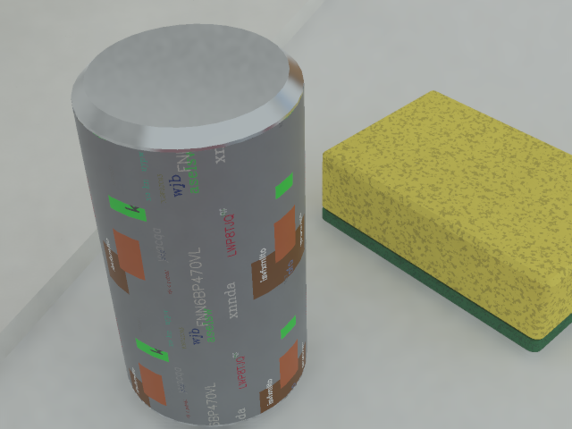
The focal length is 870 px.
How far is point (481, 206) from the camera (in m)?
0.333
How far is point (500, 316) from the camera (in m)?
0.325
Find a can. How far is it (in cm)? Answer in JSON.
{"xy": [200, 215], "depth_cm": 23.7}
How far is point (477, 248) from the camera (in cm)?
31.8
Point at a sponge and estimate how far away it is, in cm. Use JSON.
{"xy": [462, 212], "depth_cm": 33.0}
